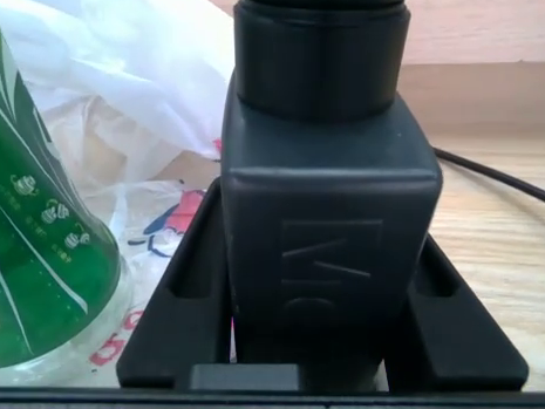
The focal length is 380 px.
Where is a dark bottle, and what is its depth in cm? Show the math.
Pixel: (332, 175)
Endpoints: (222, 167), (438, 167)
Size in pixels = 438 - 222 = 216 px
Actual size ≈ 3.6 cm
Depth = focal length × actual size / size in pixels = 380 × 3.6 / 216 = 6.3 cm
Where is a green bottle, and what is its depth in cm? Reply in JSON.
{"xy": [13, 291], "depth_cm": 12.4}
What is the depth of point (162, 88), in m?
0.21
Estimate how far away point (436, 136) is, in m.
0.27
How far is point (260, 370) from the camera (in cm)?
6.3
